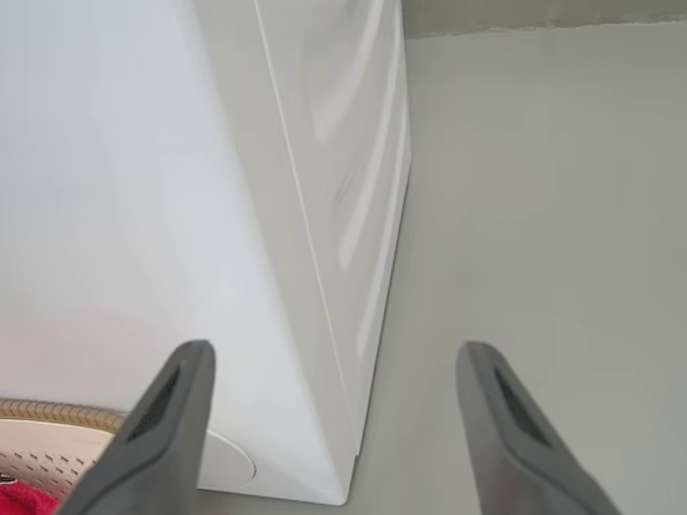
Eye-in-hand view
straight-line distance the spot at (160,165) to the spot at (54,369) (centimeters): 18.8
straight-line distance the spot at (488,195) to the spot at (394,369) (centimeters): 23.6
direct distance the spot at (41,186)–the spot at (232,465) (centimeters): 23.5
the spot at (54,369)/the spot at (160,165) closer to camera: spot at (160,165)
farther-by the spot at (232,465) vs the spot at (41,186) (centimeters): 16.2
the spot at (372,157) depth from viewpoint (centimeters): 44.6
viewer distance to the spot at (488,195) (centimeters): 64.4
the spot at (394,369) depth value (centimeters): 50.6
